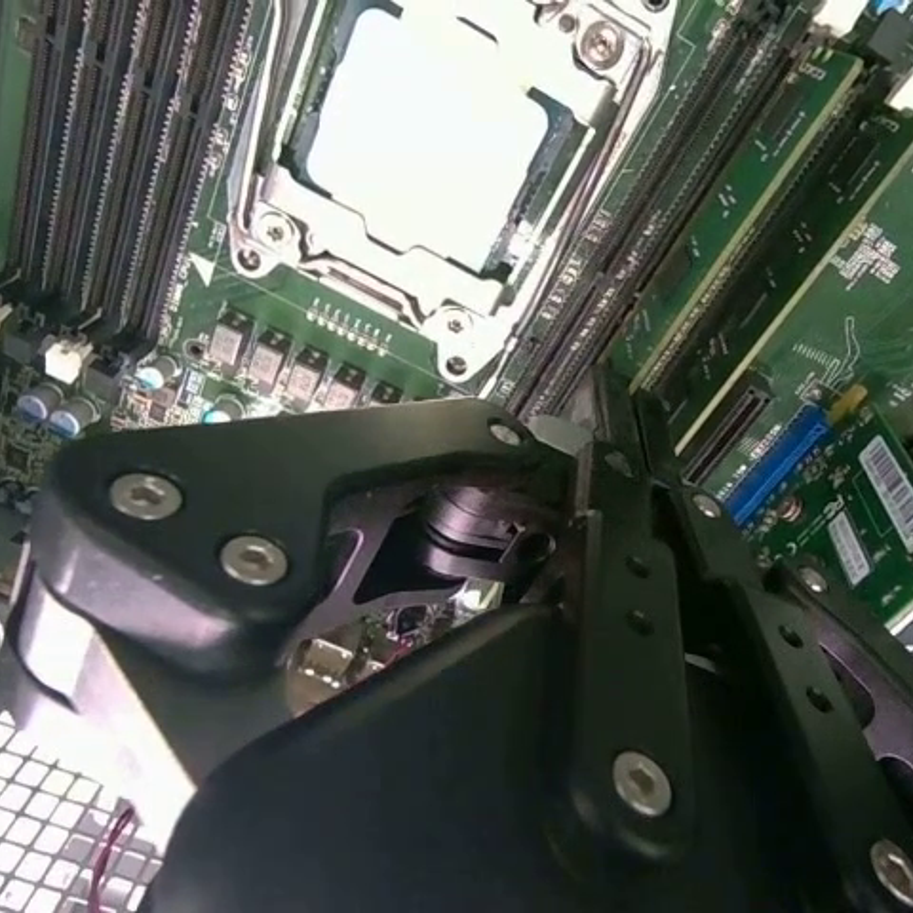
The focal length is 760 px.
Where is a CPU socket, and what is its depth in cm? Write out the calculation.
Position in the image: (434, 151)
Edge pixels: (272, 41), (590, 208)
Size in pixels = sqrt((590 - 272)^2 + (208 - 41)^2) = 359 px
True size: about 7.4 cm
Distance from the camera = focal length * true size / size in pixels = 760 * 7.4 / 359 = 15.7 cm
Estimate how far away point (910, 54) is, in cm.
15.1
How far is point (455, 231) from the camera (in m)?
0.169
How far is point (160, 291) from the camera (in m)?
0.186
